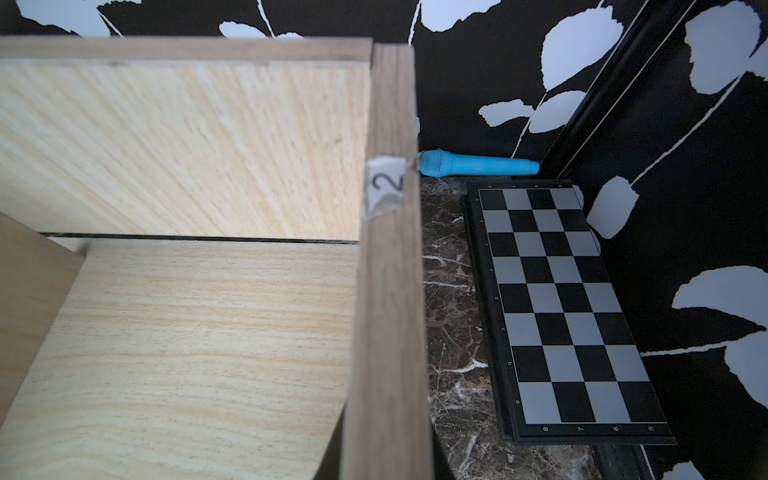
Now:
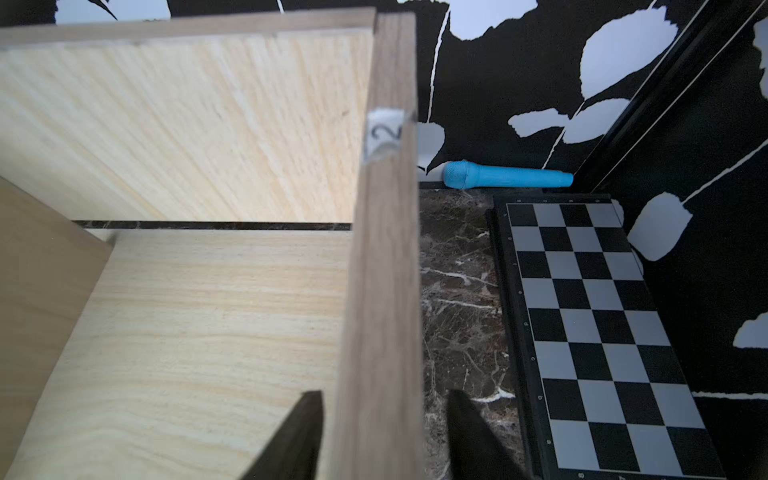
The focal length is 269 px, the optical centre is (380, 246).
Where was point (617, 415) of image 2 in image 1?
[576, 375]
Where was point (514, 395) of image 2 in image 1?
[487, 365]
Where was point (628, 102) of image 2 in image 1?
[584, 94]
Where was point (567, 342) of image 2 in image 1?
[533, 313]
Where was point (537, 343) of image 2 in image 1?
[506, 315]
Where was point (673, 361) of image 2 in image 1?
[624, 325]
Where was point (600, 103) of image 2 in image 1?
[560, 94]
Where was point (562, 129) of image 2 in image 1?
[527, 119]
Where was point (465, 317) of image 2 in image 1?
[441, 296]
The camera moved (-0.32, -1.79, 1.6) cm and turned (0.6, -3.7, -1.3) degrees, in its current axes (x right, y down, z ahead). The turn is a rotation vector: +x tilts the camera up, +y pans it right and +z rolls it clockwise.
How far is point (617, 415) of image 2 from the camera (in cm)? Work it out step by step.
In image 1: (576, 375)
Lens distortion: small, but non-square pixels can throw off triangulation
Depth ≈ 29.7 cm
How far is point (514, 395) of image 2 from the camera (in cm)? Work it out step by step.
In image 1: (487, 365)
Lens distortion: small, but non-square pixels can throw off triangulation
Depth ≈ 34.6 cm
